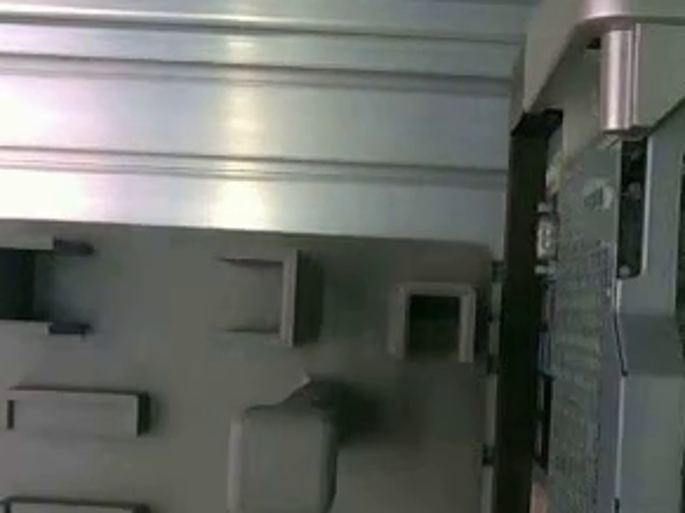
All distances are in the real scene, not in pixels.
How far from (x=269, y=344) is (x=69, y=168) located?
114 mm

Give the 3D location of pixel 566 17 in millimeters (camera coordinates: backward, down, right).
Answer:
(-257, -65, 62)

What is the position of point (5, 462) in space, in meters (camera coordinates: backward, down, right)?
(-0.400, 0.087, -0.141)

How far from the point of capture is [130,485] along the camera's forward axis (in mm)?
396

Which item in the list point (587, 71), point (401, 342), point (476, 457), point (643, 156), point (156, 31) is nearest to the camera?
point (643, 156)

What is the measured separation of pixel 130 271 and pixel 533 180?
0.566 feet

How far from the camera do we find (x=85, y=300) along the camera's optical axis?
0.404 meters

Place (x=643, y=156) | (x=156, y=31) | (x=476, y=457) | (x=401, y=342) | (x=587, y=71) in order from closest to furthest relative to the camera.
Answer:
(x=643, y=156)
(x=587, y=71)
(x=401, y=342)
(x=476, y=457)
(x=156, y=31)

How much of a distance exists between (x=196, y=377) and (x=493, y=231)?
0.460ft

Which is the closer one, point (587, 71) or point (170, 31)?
point (587, 71)

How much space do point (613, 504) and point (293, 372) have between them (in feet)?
0.624

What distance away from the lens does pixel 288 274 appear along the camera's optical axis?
0.359 meters

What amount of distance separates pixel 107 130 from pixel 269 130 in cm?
6.9

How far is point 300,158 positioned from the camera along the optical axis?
1.333 feet

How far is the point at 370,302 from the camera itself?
395mm

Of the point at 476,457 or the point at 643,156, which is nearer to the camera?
the point at 643,156

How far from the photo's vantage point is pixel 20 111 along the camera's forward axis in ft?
1.366

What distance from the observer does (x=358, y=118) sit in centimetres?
40.5

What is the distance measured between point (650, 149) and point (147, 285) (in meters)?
0.231

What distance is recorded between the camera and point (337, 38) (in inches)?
16.07

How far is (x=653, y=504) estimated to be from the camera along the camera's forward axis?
22.4 cm

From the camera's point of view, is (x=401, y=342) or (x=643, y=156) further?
(x=401, y=342)

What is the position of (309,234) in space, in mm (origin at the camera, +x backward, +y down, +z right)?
(-401, -9, -13)
